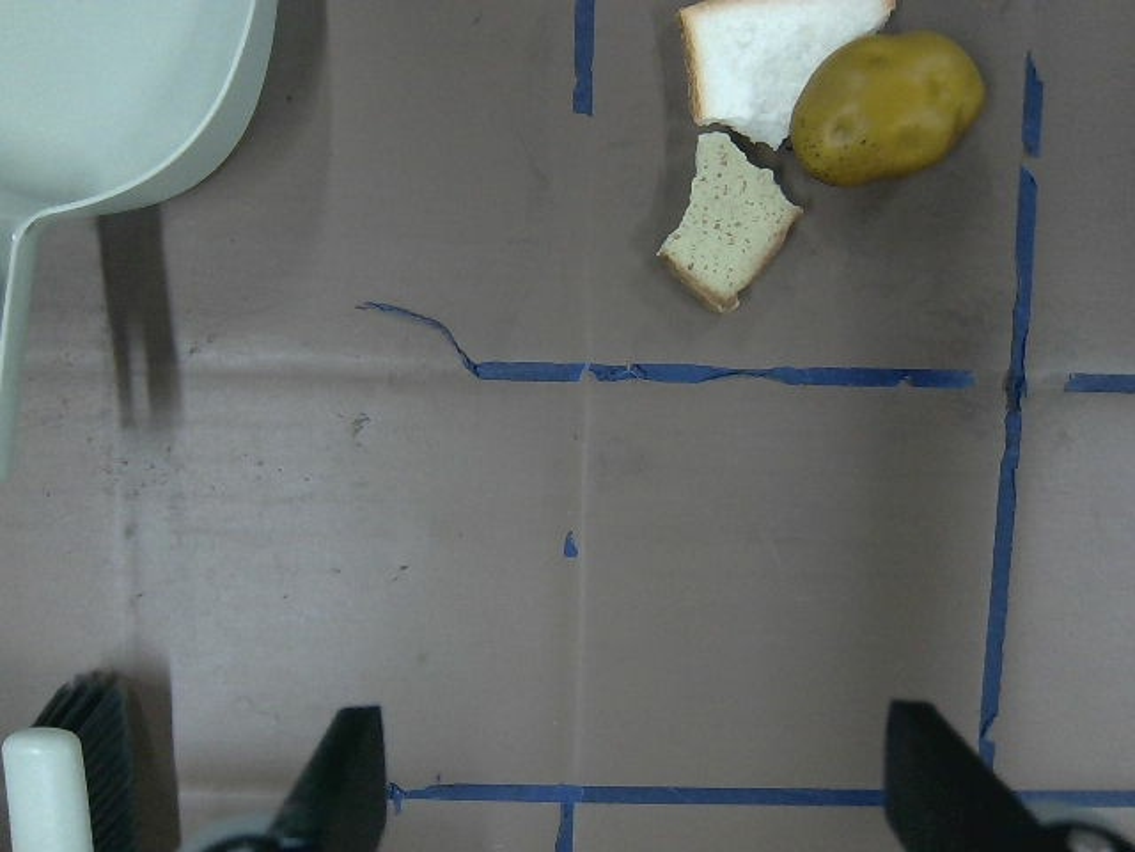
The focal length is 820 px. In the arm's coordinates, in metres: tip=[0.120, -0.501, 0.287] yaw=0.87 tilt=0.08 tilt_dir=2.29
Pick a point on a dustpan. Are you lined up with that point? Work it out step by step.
Dustpan: pixel (128, 96)
Spot straight below the gripper: (589, 513)
Offset right in the image ≈ -0.235 m
Offset up in the image ≈ 0.226 m
Image right, in the arm's axes = (cos(yaw), sin(yaw)) = (cos(0.87), sin(0.87)) = (0.645, 0.764)
Image up, in the arm's axes = (-sin(yaw), cos(yaw)) = (-0.764, 0.645)
Move = offset right * image right + offset up * image up = -0.235 * (0.645, 0.764) + 0.226 * (-0.764, 0.645) = (-0.324, -0.034) m
Goal = tip + move = (0.120, -0.501) + (-0.324, -0.034) = (-0.204, -0.535) m
Length of the move = sqrt((-0.324)^2 + (-0.034)^2) = 0.326 m
Lined up (within 0.02 m)? 0.326 >= 0.02, so no
